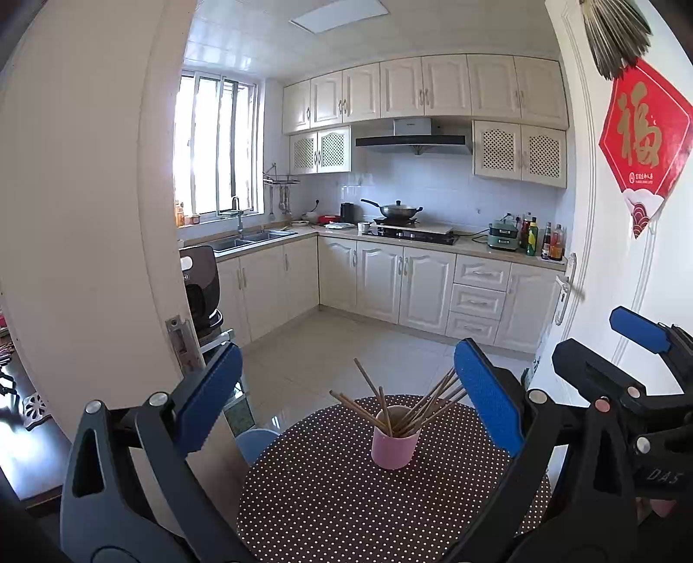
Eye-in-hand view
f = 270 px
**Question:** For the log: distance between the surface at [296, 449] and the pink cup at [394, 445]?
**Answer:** about 7.7 in

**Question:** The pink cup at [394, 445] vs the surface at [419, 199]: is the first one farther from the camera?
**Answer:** nope

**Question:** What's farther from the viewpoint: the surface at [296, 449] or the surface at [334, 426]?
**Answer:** the surface at [334, 426]

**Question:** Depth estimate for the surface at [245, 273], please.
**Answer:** about 65.9 in

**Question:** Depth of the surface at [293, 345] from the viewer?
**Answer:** about 74.8 in

